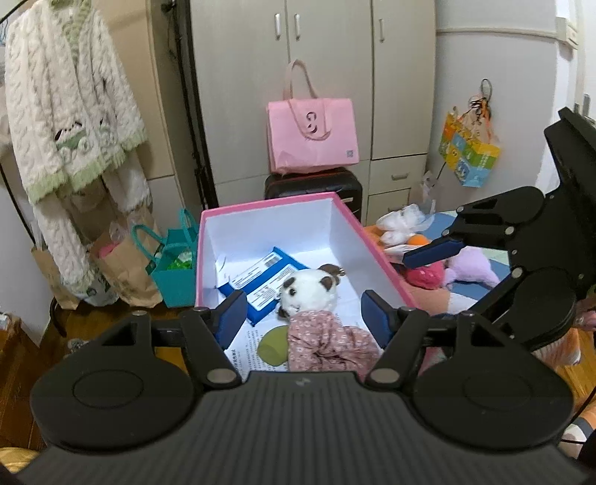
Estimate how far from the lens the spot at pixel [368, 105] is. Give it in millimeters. 1083 millimeters
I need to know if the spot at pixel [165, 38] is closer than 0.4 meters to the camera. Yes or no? no
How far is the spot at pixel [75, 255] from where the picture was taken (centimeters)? 65.1 centimeters
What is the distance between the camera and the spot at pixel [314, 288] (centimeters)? 32.5 centimeters
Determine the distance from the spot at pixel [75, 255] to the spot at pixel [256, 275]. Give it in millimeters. 678 millimeters
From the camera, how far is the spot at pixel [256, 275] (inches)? 16.1 inches
